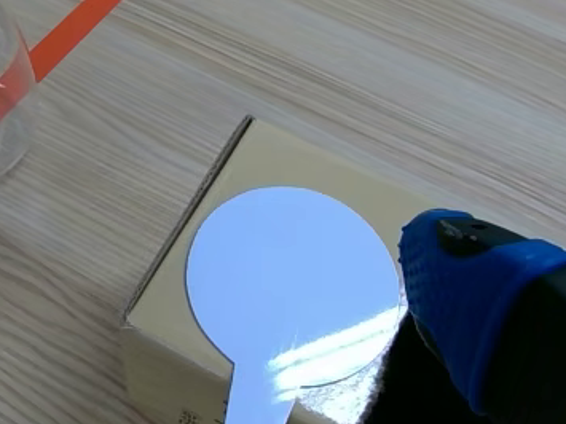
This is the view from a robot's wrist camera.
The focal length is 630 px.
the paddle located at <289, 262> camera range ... 21.2 cm
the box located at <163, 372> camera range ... 20.4 cm
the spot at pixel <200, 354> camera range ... 19.2 cm
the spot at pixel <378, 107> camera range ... 39.1 cm
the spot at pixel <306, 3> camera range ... 43.0 cm
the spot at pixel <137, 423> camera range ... 27.3 cm
